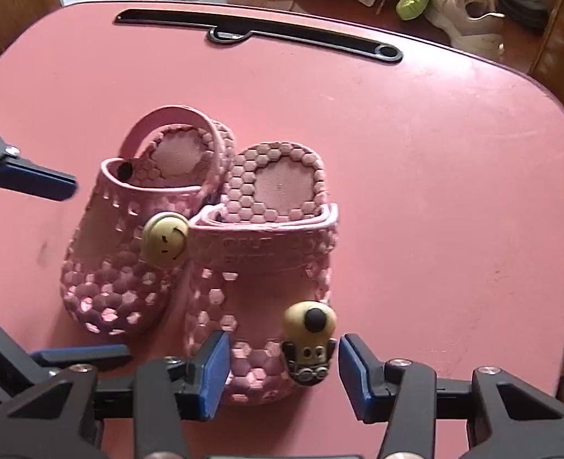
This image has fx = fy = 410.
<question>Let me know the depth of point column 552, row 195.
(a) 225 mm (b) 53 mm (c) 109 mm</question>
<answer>a</answer>
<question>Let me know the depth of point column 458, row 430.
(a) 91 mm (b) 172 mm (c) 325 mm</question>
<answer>b</answer>
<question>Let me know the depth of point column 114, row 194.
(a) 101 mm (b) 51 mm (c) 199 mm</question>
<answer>c</answer>
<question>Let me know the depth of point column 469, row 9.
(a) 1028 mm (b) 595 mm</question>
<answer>b</answer>
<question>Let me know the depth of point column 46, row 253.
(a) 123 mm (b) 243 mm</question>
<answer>b</answer>
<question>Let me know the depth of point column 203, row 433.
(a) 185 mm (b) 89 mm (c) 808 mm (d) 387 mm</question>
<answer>a</answer>
